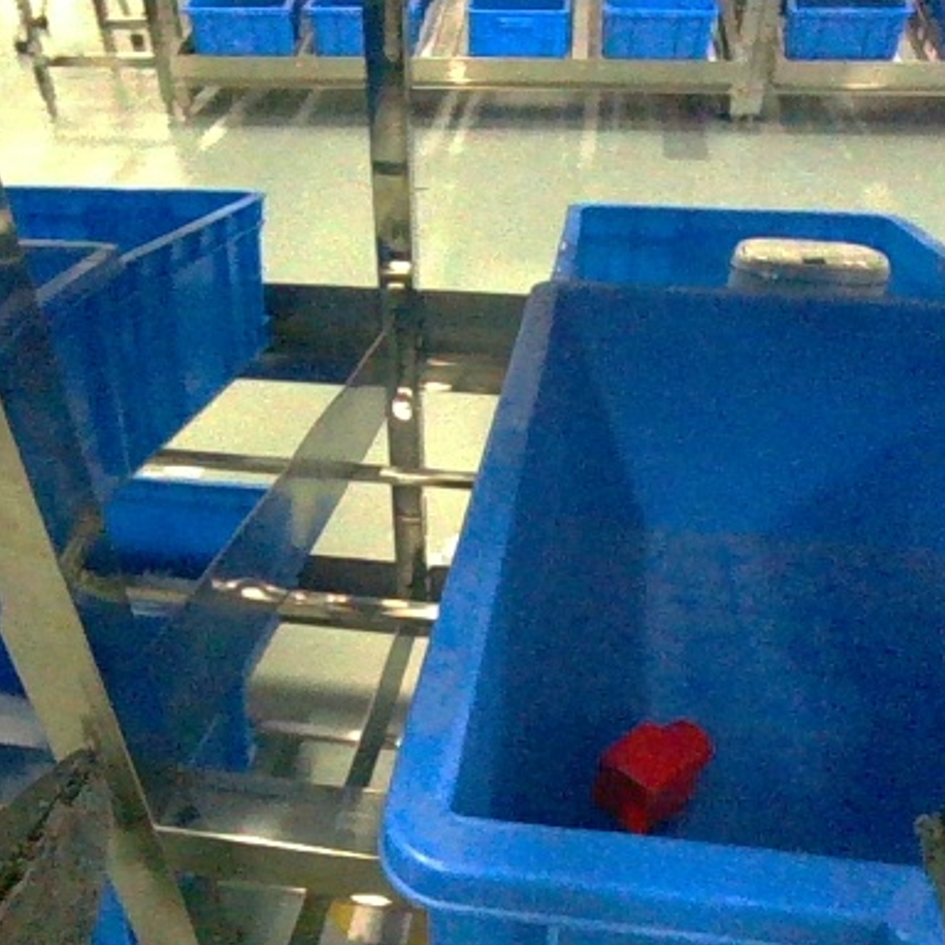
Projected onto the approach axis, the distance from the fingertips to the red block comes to 266 mm.
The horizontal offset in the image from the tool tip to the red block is 90 mm to the right.
